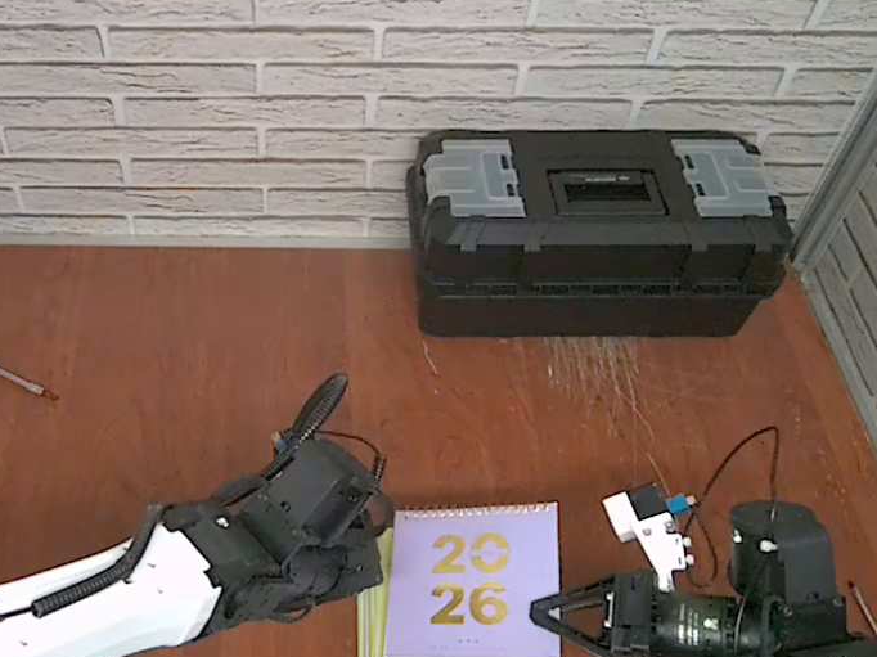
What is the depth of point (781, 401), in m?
1.083
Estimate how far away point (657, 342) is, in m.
1.132
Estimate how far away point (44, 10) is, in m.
1.024
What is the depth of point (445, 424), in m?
1.066
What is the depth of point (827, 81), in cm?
109.4
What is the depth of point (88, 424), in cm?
105.9
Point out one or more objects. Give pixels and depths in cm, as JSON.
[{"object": "black plastic toolbox", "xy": [517, 233], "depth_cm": 101.5}]
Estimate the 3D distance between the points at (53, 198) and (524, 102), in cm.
61.1
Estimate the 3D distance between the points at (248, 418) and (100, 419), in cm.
16.8
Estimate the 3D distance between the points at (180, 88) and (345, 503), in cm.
62.4
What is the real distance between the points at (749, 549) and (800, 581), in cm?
3.8
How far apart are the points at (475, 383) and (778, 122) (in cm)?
49.6
